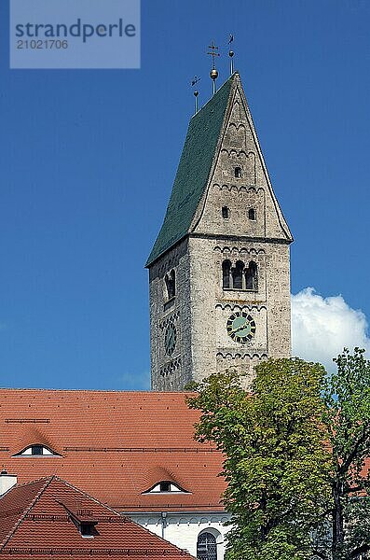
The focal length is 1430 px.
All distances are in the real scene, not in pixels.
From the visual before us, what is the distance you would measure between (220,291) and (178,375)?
4560 millimetres

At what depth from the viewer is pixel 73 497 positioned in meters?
39.2

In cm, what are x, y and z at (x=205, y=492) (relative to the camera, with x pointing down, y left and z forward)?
(796, -77, 5356)

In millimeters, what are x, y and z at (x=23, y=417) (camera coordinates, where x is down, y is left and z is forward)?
(5318, 6238, 55219)

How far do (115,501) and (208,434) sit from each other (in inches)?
326

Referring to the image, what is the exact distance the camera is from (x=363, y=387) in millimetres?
44688

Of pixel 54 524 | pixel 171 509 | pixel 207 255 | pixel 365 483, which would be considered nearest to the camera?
pixel 54 524

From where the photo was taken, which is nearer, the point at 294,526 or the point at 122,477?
the point at 294,526

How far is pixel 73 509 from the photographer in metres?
38.3

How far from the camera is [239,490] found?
4381cm

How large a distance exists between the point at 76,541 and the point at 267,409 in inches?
379

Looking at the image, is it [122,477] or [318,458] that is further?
[122,477]

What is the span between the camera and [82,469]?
5381 centimetres

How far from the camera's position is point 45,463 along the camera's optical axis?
5384 cm

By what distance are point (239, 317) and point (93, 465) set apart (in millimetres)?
17231

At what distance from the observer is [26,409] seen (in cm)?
5559

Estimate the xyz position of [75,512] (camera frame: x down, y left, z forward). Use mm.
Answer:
(6196, 2906, 38031)

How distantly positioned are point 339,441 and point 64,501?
979 centimetres

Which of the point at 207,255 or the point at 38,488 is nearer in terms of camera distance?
the point at 38,488

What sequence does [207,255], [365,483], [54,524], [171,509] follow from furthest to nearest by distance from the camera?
[207,255]
[171,509]
[365,483]
[54,524]

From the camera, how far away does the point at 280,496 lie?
43.3m

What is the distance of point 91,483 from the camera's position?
5319 cm

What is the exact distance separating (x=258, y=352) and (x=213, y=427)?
79.1 feet
